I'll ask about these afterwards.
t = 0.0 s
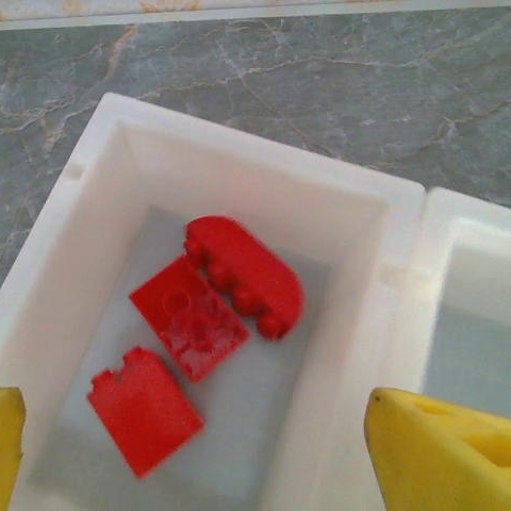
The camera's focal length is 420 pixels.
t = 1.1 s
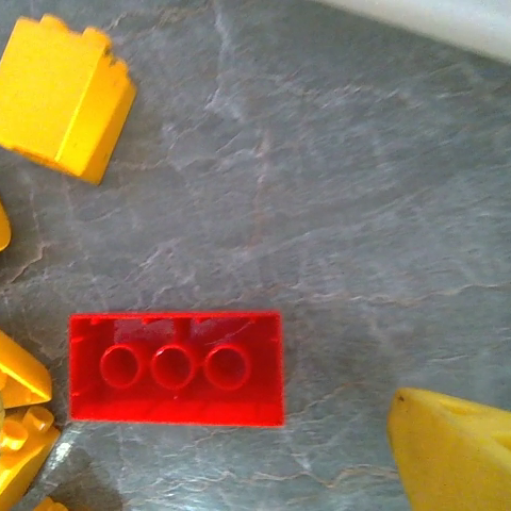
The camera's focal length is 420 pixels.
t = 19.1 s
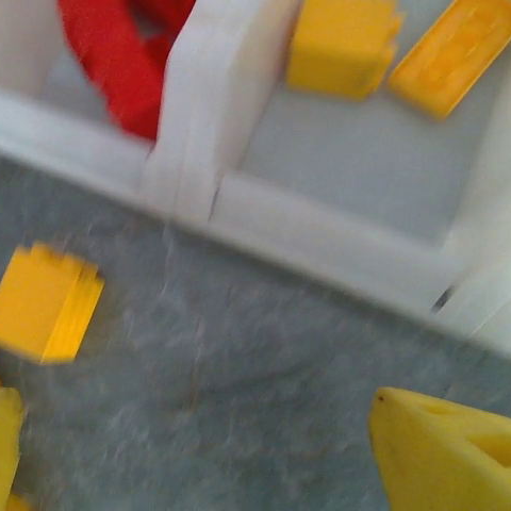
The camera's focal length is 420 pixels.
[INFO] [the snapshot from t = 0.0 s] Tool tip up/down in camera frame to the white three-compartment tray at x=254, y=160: up
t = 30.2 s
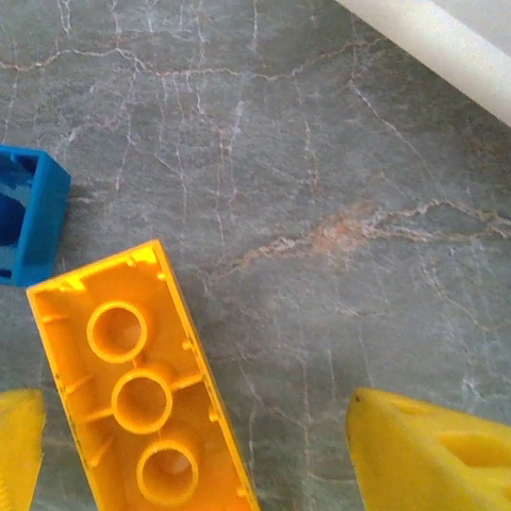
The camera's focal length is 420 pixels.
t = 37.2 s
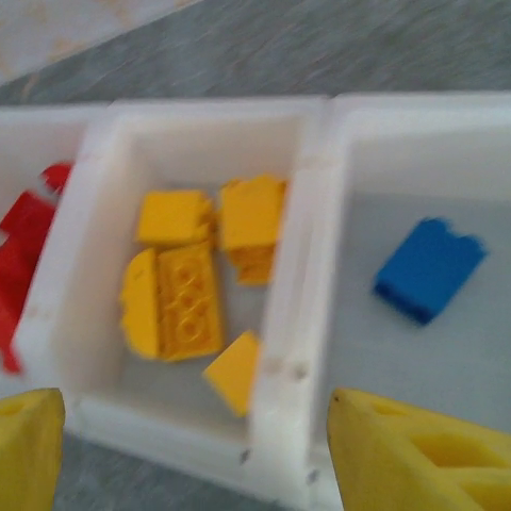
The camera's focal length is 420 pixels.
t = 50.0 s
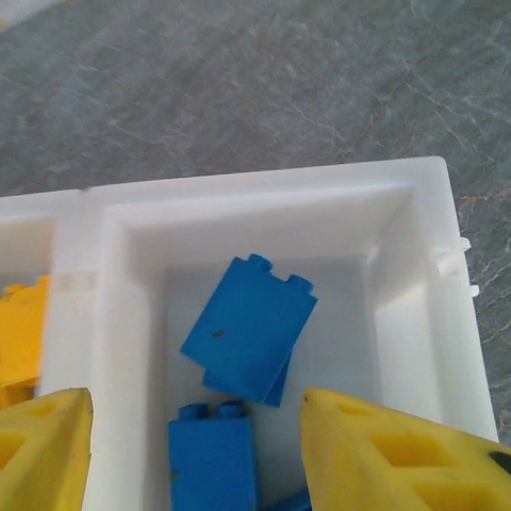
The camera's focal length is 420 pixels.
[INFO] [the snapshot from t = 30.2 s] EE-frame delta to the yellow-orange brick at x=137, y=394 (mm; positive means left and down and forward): [13, -1, 3]
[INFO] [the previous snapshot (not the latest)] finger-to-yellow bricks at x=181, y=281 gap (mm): 152
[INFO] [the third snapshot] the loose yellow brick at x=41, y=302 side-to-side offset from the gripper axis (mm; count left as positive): 63
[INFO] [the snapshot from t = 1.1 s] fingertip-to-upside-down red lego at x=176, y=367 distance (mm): 32
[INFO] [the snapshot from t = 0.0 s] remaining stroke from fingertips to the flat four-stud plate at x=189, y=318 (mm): 79
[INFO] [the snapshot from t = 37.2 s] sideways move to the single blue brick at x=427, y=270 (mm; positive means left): -109
